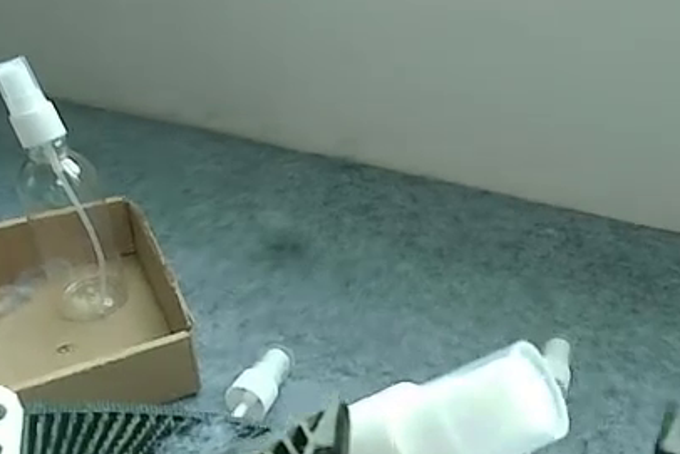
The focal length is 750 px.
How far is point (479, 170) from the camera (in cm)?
57.1
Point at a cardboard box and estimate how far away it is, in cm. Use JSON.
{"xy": [134, 354], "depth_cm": 36.3}
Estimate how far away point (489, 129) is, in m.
0.549
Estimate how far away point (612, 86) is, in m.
0.497
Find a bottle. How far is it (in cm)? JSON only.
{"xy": [56, 178], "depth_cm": 39.8}
